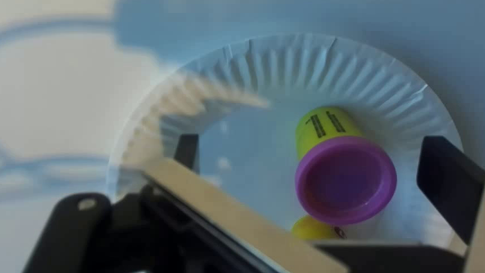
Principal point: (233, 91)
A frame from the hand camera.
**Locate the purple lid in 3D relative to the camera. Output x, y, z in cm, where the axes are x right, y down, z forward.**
[5.8, 4.5, 21.2]

